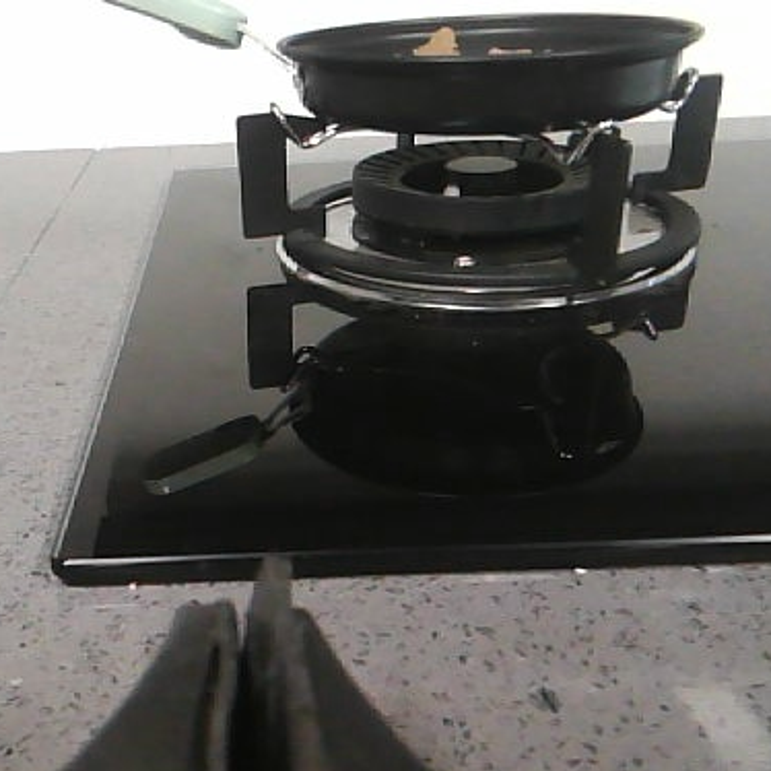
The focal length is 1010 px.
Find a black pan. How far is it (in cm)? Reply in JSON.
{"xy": [530, 73], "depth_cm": 33.9}
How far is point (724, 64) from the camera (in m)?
0.68
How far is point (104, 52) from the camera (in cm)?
66.9
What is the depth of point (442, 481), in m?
0.27
